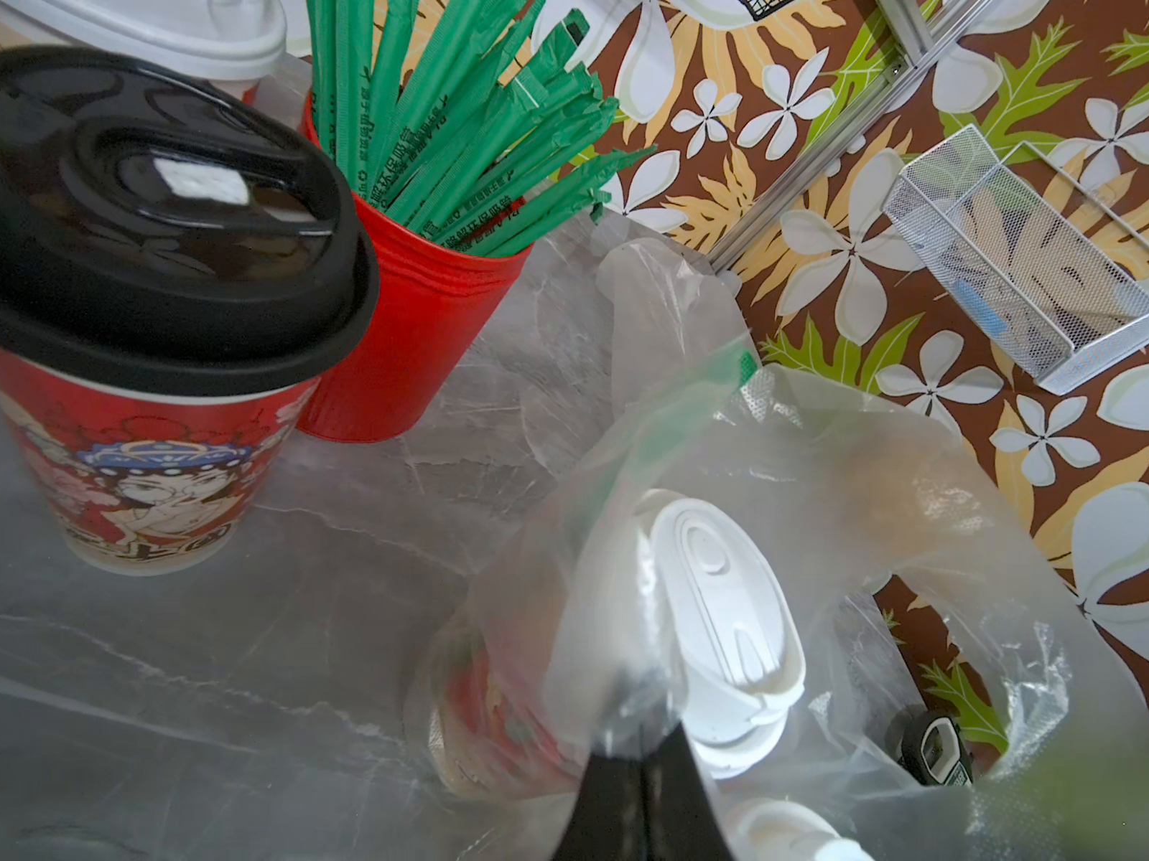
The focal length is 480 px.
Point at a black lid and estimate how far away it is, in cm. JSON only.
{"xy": [162, 258], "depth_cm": 10.1}
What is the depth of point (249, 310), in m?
0.11
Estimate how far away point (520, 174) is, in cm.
25.5
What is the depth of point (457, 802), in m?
0.24
